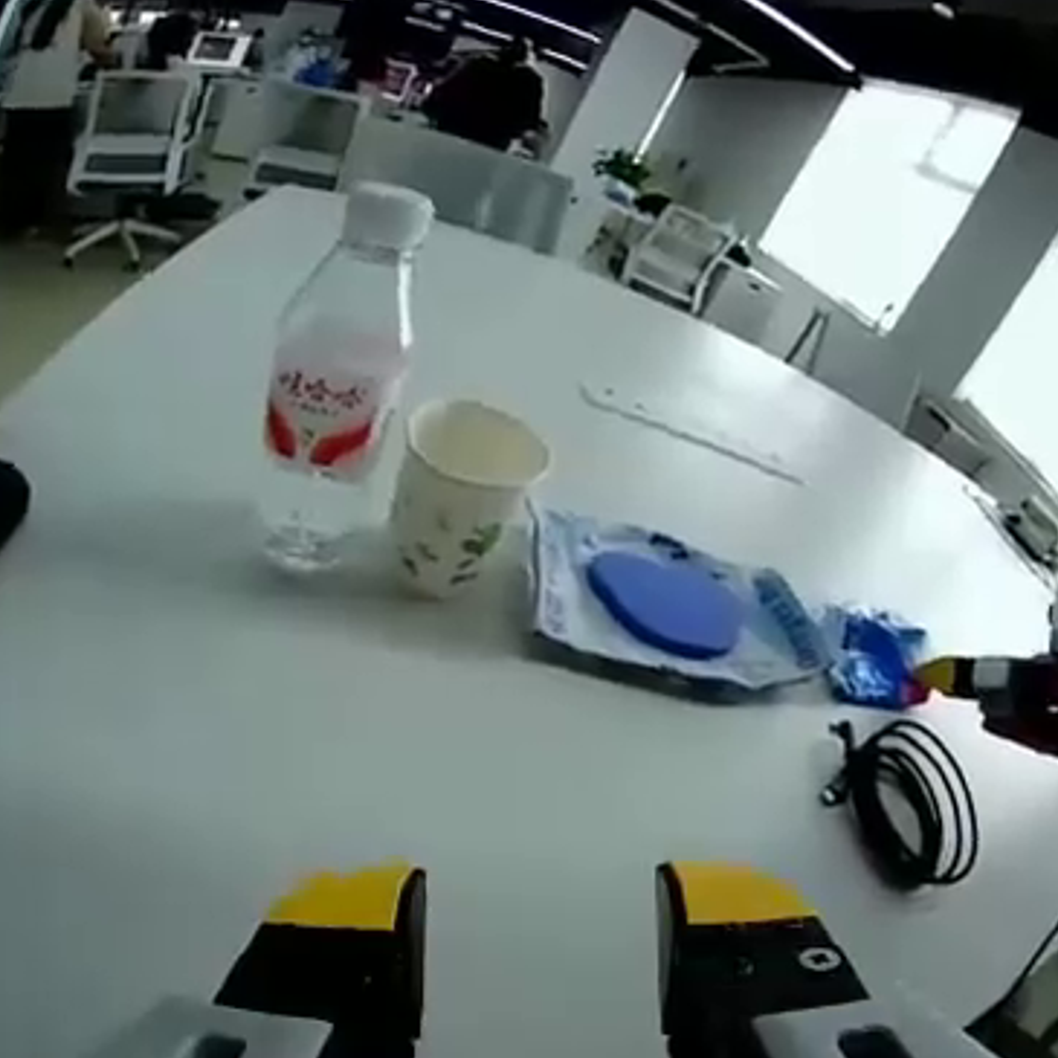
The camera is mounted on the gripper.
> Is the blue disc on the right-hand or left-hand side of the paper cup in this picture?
right
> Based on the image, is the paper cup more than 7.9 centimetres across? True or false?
false
